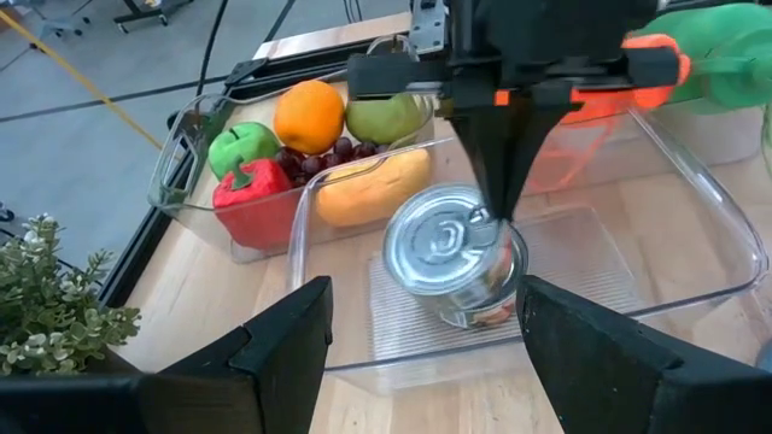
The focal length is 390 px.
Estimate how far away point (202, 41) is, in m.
3.224
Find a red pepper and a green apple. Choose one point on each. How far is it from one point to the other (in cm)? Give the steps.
Red pepper: pixel (256, 218), depth ≈ 34.8 cm
Green apple: pixel (247, 140), depth ≈ 38.9 cm
Offset in the image plane ≈ 8.2 cm
Depth offset = 38.9 - 34.8 = 4.1 cm
Distance = √(offset in the image plane² + depth offset²) = √(8.2² + 4.1²) = 9.2 cm
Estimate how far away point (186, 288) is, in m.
0.405
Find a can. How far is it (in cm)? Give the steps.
Position in the image: (454, 251)
Edges: (417, 299), (496, 220)
Span in pixels = √((496 - 417)² + (299 - 220)²) = 112 px
True span ≈ 7.2 cm
Depth = focal length × true span / span in pixels = 390 × 7.2 / 112 = 25.1 cm
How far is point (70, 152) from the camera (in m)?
2.613
